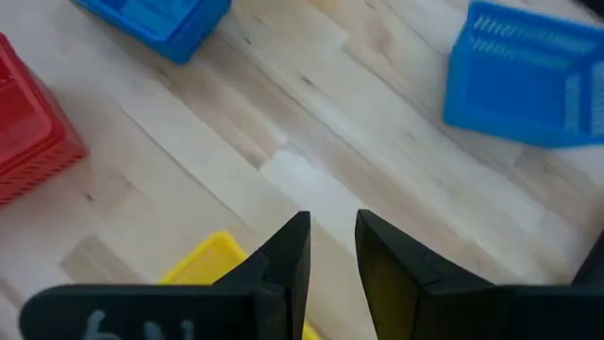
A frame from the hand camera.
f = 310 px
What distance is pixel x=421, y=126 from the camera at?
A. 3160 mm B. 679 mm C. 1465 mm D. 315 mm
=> D. 315 mm
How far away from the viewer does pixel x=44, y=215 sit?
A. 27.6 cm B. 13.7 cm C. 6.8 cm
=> A. 27.6 cm
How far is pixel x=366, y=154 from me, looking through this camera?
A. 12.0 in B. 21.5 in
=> A. 12.0 in
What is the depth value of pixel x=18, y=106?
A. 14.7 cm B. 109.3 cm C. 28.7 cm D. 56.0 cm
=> C. 28.7 cm
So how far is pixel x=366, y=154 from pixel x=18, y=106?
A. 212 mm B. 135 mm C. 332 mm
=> C. 332 mm
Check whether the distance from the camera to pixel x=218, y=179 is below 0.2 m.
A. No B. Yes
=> A. No
